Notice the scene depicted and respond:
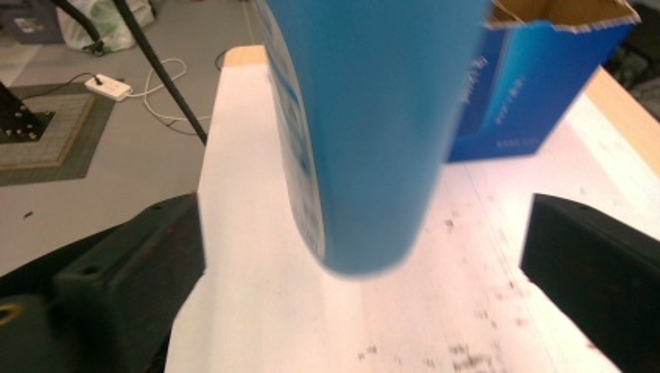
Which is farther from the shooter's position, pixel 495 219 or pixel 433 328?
pixel 495 219

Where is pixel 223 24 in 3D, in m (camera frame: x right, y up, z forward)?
(-0.605, 0.924, 1.918)

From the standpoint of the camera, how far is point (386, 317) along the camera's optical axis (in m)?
0.283

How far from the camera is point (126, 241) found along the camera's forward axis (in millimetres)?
69

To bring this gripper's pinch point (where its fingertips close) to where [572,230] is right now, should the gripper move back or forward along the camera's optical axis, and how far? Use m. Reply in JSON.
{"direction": "back", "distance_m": 0.033}

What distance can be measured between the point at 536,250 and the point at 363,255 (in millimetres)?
61

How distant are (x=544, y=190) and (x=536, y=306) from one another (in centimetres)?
13.5

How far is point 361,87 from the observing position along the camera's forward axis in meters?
0.085

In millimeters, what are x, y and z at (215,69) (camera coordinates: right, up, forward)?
(-555, 570, 1643)

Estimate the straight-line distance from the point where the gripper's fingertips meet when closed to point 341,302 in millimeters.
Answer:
202

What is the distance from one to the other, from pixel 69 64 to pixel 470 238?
2101 mm

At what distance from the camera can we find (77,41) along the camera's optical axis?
178.2 centimetres

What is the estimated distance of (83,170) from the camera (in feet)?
4.064

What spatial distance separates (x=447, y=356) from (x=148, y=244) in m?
0.264

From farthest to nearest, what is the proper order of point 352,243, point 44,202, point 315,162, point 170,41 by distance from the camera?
1. point 170,41
2. point 44,202
3. point 352,243
4. point 315,162

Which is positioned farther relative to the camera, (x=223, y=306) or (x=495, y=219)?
(x=495, y=219)

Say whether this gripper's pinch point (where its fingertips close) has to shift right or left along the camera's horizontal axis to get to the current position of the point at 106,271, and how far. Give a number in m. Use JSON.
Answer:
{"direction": "left", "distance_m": 0.048}

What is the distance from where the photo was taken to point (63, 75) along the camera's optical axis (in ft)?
5.361

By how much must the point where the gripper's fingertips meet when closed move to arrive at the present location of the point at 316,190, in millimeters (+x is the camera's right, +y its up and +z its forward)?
(-13, 5, 2)

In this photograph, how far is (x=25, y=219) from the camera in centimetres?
110.0

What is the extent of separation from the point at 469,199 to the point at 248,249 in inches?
9.11

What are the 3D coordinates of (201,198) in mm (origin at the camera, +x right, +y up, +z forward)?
(-136, -13, 359)

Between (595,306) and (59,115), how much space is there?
1.842 metres

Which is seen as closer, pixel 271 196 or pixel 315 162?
pixel 315 162

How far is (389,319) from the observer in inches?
11.09

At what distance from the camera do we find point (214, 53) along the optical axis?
1728mm

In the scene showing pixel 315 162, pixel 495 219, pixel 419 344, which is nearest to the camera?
pixel 315 162
